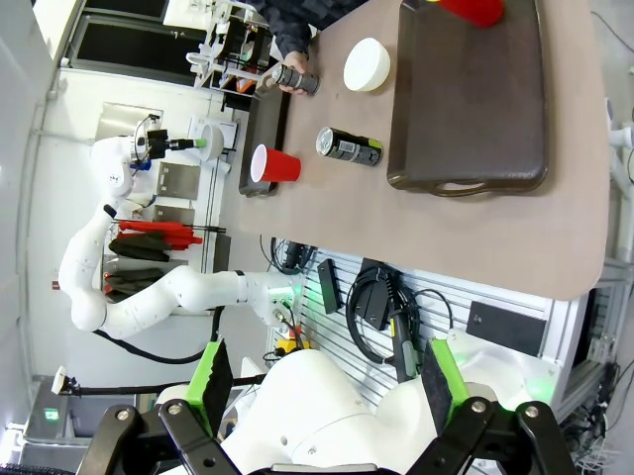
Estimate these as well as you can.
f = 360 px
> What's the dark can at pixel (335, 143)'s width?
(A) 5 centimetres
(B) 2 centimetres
(A)
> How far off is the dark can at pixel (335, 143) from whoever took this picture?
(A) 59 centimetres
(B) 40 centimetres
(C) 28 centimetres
(A)
